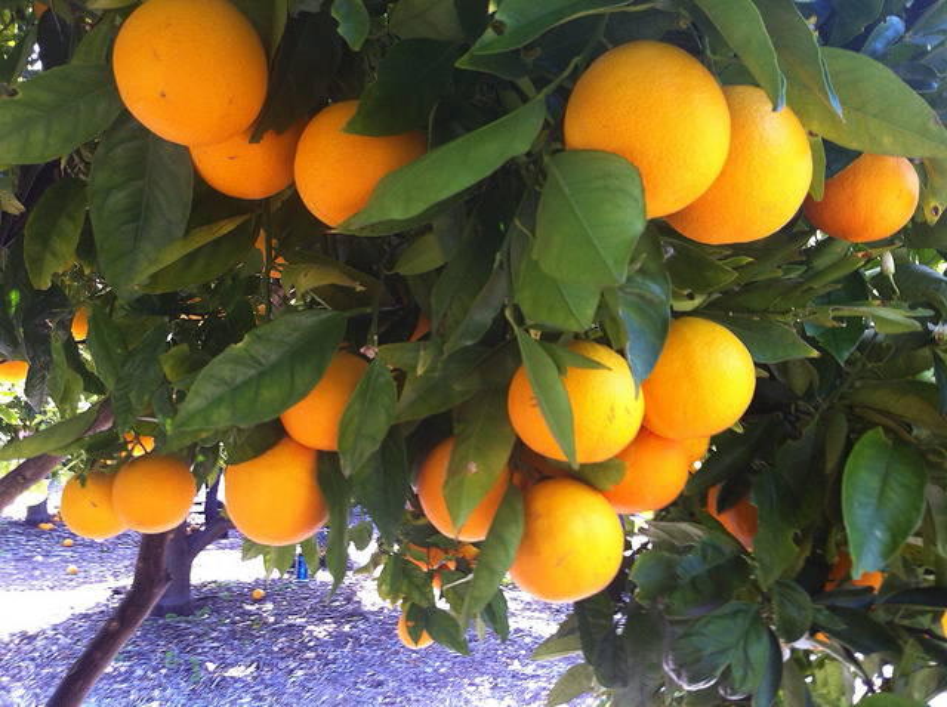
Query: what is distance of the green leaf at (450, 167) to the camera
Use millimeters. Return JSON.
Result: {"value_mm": 389}
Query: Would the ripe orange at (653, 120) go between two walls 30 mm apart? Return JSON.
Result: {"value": false}
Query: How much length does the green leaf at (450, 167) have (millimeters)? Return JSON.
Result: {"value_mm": 103}
